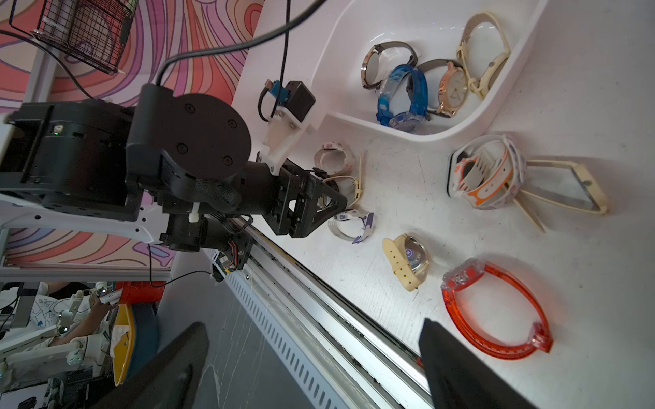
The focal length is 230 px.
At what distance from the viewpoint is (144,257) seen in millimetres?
695

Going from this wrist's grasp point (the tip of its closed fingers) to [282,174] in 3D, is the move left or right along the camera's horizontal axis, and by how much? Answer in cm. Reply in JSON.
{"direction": "left", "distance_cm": 4.0}

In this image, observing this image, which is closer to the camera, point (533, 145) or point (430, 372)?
point (430, 372)

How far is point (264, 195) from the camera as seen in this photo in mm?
249

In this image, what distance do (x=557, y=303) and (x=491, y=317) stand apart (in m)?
0.05

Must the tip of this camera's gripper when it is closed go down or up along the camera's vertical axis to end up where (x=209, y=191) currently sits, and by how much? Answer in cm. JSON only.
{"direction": "up", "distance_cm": 6.0}

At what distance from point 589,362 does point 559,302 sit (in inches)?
1.53

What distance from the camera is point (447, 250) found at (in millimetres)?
243

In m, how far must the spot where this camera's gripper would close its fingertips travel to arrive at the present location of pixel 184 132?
0.14

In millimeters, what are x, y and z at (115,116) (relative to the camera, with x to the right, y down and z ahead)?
(-163, -66, 184)

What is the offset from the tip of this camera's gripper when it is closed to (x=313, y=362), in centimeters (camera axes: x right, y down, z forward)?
(-1.0, 15.4, 22.2)

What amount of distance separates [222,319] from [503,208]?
0.52 metres

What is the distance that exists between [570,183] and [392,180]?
0.16 metres

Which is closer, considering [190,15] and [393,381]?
[393,381]

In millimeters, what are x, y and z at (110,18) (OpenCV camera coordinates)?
(-449, -373, 492)

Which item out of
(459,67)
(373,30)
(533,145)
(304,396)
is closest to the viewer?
(533,145)

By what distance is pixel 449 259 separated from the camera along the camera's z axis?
240mm

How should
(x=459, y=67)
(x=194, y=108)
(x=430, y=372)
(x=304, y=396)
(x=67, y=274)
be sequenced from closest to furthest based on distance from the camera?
(x=430, y=372)
(x=194, y=108)
(x=459, y=67)
(x=304, y=396)
(x=67, y=274)

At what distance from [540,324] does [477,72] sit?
23.9cm

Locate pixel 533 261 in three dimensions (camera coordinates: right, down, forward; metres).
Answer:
(0.185, 0.046, 0.198)

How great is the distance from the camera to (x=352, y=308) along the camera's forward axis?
315 mm

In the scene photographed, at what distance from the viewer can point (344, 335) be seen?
30.0 centimetres

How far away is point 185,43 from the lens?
627 mm

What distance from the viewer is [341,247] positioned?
331 mm

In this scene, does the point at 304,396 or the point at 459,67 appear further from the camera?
the point at 304,396

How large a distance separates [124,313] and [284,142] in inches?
31.26

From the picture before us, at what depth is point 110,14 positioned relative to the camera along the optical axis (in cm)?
47.5
